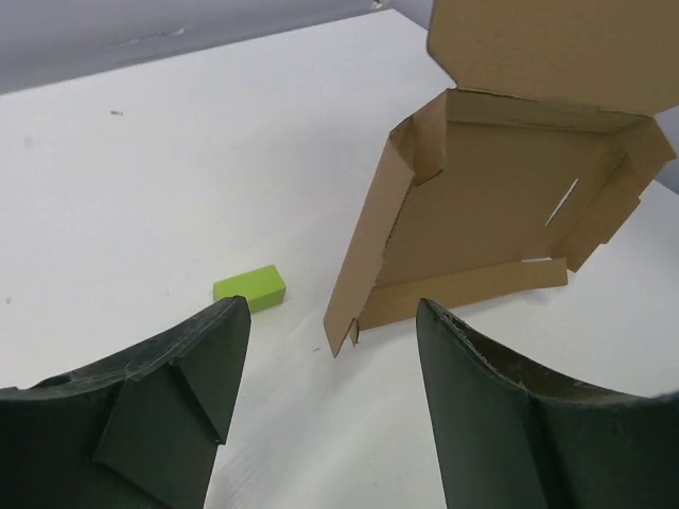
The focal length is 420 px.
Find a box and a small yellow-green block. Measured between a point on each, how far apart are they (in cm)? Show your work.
Box: at (520, 170), depth ~ 29.4 cm
Small yellow-green block: at (262, 285), depth ~ 32.2 cm
Gap in the image plane ~ 20.6 cm
Depth gap = 32.2 - 29.4 = 2.8 cm
Total distance = sqrt(gap in the image plane**2 + depth gap**2) = sqrt(20.6**2 + 2.8**2) = 20.8 cm
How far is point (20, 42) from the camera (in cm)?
42.7
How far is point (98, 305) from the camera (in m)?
0.30
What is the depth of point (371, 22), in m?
0.71
